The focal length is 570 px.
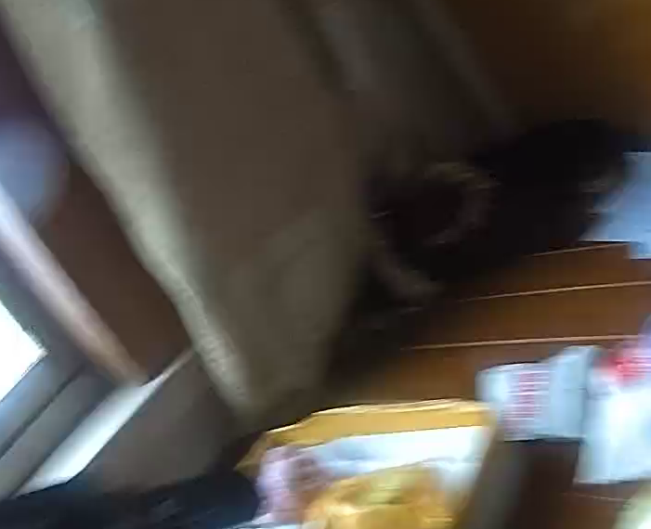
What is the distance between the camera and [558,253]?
467 millimetres

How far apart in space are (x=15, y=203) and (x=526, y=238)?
0.43m

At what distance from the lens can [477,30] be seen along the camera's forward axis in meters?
0.64

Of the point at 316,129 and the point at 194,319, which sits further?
the point at 316,129

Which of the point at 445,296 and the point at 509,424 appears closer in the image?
the point at 509,424

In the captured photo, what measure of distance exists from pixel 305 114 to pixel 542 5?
0.32 m

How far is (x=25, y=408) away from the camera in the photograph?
1.551 ft

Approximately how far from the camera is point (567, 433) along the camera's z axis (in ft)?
0.89

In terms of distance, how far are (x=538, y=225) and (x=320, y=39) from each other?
263mm

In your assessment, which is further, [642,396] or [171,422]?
[171,422]

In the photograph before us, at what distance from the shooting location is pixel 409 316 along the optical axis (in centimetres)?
51.2

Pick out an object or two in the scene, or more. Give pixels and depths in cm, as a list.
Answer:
- beige cushion [203,147]: 41.1 cm
- dark fringed cloth [482,201]: 53.5 cm
- tray [463,496]: 22.9 cm

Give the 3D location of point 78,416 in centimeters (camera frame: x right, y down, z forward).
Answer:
(-23.3, 12.9, 48.4)

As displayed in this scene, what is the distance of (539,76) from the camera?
624mm

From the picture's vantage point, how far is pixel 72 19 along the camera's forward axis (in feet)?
1.20

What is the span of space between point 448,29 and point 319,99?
0.26 meters

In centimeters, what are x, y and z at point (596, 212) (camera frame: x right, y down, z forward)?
(25.2, -6.1, 50.0)

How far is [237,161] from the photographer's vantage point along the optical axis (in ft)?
1.41
